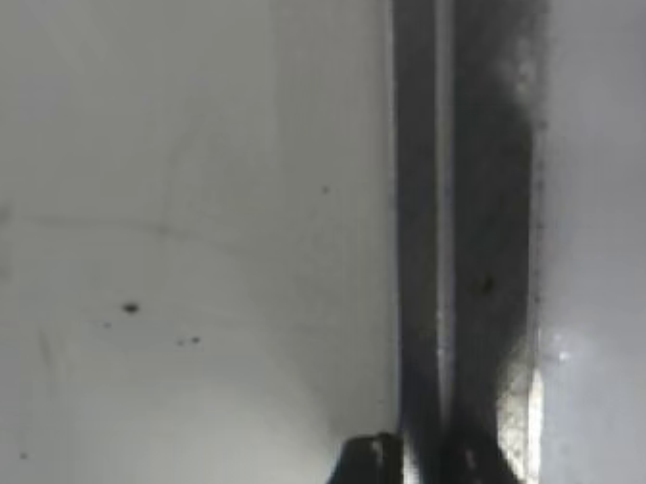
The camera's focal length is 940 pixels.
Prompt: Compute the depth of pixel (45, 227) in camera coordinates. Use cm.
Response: 10.1 centimetres

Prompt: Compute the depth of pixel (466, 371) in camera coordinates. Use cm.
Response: 10.1 centimetres

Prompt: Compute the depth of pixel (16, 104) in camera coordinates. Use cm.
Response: 9.7 centimetres

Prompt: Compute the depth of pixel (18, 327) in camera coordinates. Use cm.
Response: 10.5 centimetres

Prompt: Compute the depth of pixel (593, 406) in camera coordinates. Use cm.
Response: 10.2 centimetres

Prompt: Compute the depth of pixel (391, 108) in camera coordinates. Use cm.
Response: 9.0 centimetres

